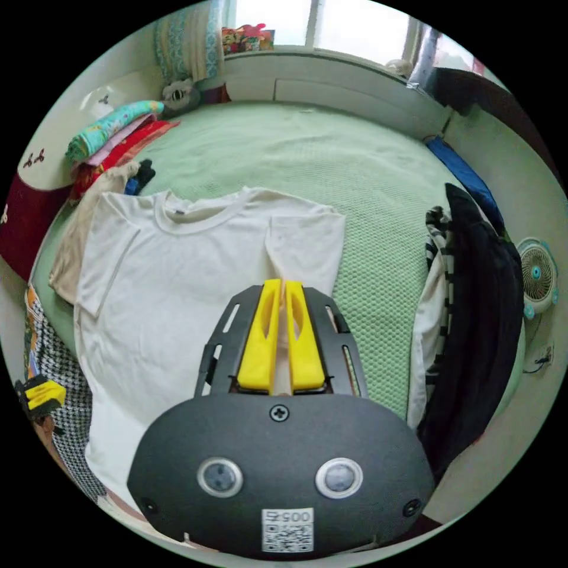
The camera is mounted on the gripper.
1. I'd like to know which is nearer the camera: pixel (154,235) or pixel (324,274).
Pixel (324,274).
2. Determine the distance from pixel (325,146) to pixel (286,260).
0.388 m.
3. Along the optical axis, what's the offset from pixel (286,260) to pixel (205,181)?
0.064 m.
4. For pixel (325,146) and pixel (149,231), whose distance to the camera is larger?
Pixel (325,146).
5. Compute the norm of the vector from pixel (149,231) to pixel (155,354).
0.212 m.
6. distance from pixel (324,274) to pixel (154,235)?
0.282 m.
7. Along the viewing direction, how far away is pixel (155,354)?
0.167 m.
